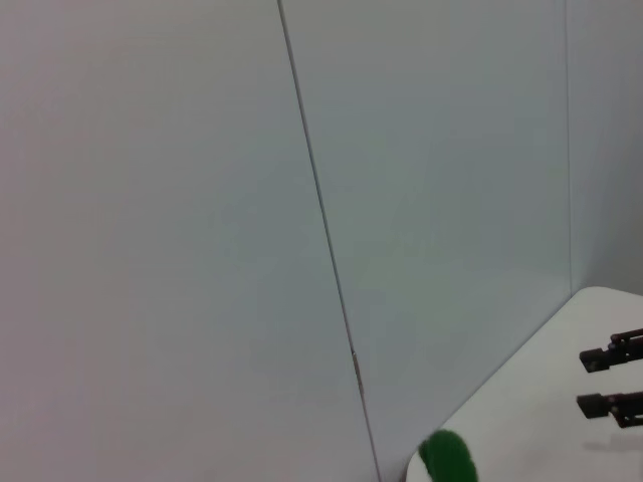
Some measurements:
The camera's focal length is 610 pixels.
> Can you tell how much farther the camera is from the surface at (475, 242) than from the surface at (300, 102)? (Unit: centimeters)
18.6
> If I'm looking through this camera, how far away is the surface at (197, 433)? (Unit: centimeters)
43.6
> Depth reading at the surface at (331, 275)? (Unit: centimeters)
49.5
